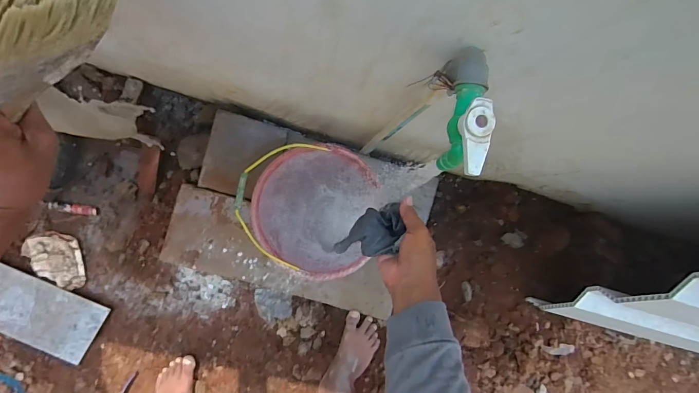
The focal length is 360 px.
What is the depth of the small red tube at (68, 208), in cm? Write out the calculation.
Edge pixels: (46, 205), (98, 212)
Actual size ≈ 13.9 cm
Size in pixels = √((98 − 46)² + (212 − 205)²) = 52 px
Depth = focal length × actual size / size in pixels = 360 × 13.9 / 52 = 96.2 cm
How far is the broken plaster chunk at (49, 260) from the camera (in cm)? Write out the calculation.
Edge pixels: (20, 254), (82, 254)
Actual size ≈ 16.0 cm
Size in pixels = 82 − 20 = 62 px
Depth = focal length × actual size / size in pixels = 360 × 16.0 / 62 = 92.9 cm
